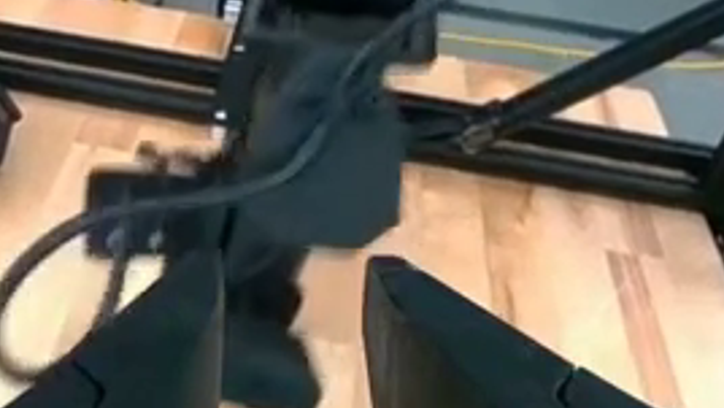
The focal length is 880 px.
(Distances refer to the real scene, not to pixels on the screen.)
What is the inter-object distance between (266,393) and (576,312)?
360 mm

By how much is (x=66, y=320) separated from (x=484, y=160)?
1.236 feet

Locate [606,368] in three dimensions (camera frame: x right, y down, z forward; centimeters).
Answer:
(16.0, 10.9, 63.4)

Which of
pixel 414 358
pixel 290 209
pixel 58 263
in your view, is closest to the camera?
pixel 414 358

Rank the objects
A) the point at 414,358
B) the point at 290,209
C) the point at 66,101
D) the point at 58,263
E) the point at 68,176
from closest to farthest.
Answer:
the point at 414,358 → the point at 290,209 → the point at 58,263 → the point at 68,176 → the point at 66,101

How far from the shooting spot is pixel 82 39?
76.5 centimetres

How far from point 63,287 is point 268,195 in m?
0.296

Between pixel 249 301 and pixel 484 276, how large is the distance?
312mm

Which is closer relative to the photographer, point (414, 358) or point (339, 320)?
point (414, 358)

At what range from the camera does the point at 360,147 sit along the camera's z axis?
332mm

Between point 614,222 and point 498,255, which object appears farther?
point 614,222

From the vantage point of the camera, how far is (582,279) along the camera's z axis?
0.697 meters

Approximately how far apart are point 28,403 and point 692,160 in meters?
0.804

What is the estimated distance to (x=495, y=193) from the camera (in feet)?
2.465

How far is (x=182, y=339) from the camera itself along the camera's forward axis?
0.258ft

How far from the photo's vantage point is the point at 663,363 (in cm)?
65.1

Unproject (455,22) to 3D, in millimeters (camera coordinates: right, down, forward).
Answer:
(286, -579, 2843)

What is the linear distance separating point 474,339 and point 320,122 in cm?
25.6

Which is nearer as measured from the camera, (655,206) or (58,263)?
(58,263)

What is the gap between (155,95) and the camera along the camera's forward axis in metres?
0.736

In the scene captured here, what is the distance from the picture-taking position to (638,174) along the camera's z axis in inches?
31.08

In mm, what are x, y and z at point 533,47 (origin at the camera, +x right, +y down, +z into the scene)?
(520, -492, 2826)

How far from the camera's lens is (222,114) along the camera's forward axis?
0.737m
